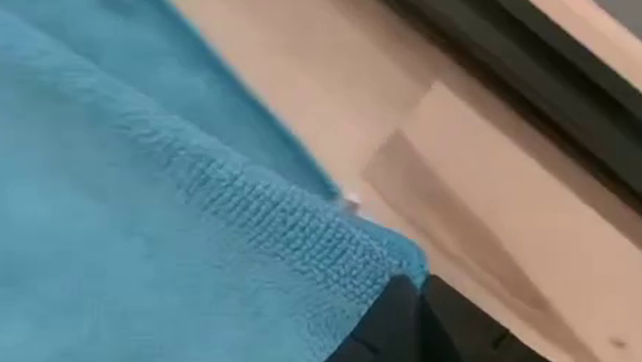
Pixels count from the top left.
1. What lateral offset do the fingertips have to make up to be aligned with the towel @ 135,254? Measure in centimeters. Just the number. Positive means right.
-7.8
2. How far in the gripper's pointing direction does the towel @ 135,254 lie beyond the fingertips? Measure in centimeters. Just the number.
3.0
